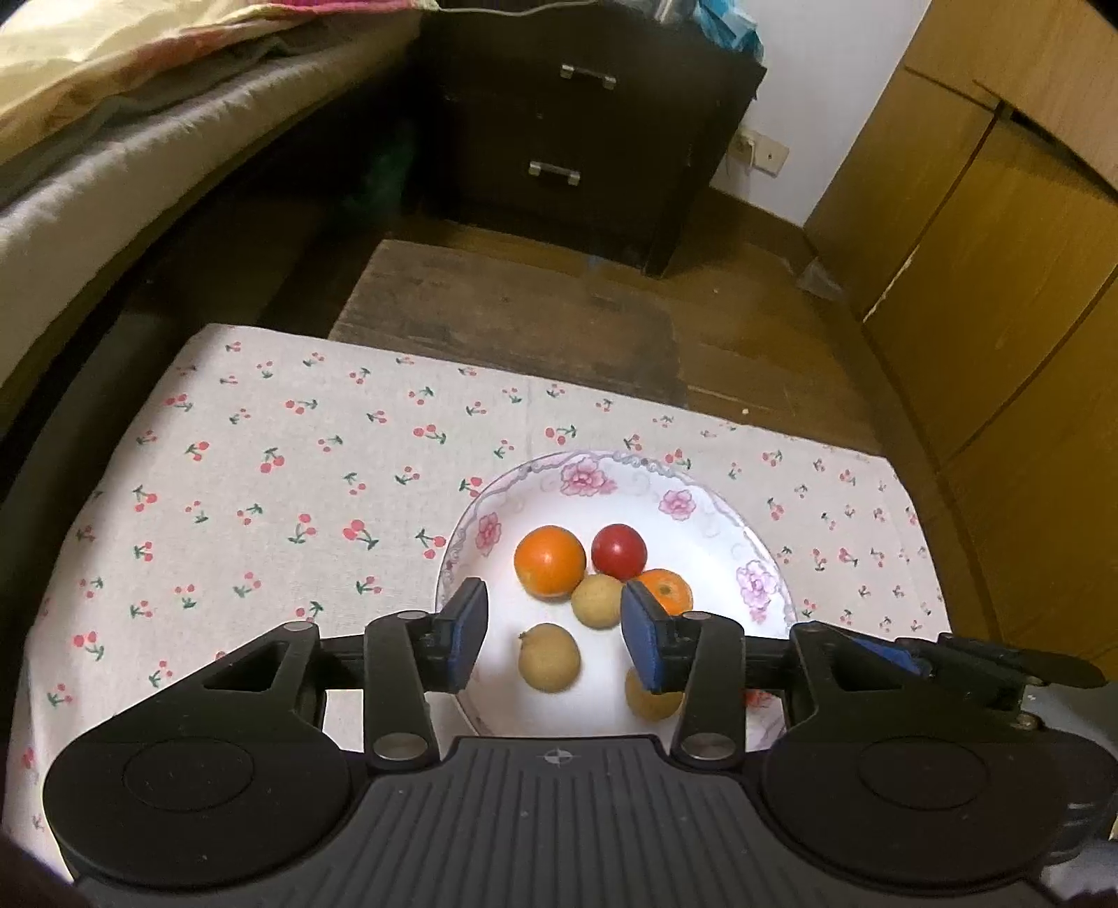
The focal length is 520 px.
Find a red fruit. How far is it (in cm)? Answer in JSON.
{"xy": [619, 553], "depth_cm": 25.3}
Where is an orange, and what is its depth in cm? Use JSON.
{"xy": [549, 559], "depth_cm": 23.6}
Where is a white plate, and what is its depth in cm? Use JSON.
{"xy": [697, 537], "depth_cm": 29.1}
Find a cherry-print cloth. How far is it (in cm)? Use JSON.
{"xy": [285, 477], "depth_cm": 25.5}
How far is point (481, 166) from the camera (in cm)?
82.9
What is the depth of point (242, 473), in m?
0.247
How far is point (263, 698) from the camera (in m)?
0.065
